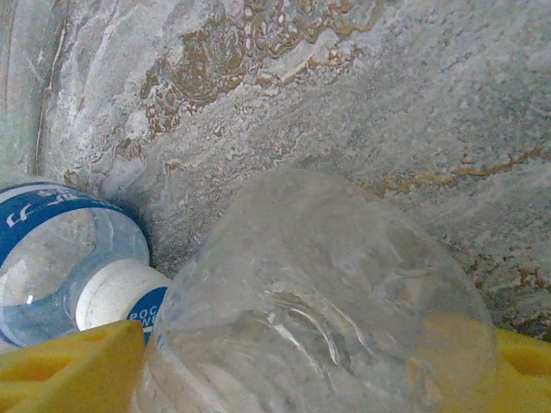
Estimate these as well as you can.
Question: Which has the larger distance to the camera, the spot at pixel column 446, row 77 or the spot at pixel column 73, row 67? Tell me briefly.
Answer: The more distant is the spot at pixel column 73, row 67.

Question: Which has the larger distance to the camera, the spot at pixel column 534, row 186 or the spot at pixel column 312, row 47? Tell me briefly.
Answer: The more distant is the spot at pixel column 312, row 47.

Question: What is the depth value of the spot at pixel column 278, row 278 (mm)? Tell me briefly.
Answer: 84 millimeters.

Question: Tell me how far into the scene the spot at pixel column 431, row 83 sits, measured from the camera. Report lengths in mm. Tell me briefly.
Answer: Estimated at 83 millimeters.

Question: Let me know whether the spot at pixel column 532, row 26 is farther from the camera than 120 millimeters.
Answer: nope

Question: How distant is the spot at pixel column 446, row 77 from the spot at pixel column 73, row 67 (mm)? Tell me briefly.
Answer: I'd say 172 millimeters.

